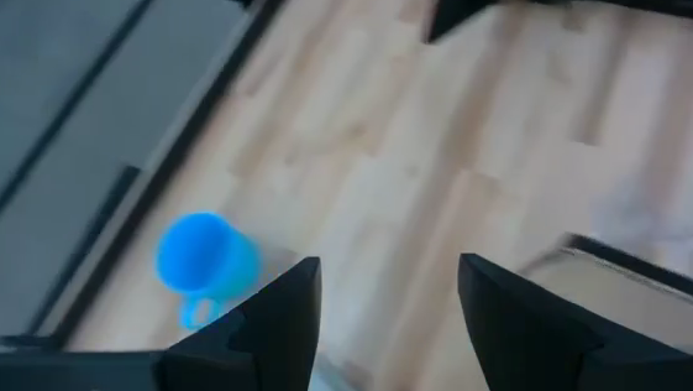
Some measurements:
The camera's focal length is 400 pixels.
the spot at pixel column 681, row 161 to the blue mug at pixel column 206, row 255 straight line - 56.4 cm
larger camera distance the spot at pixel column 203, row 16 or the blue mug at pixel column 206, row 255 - The spot at pixel column 203, row 16
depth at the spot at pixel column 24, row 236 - 158.9 cm
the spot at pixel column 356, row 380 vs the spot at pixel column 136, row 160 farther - The spot at pixel column 136, row 160
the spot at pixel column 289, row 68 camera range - 59.4 cm
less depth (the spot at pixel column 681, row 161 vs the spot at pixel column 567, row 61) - The spot at pixel column 681, row 161
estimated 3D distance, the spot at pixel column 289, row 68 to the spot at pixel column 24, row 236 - 159.9 cm
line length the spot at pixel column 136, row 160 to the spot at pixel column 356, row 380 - 152.6 cm
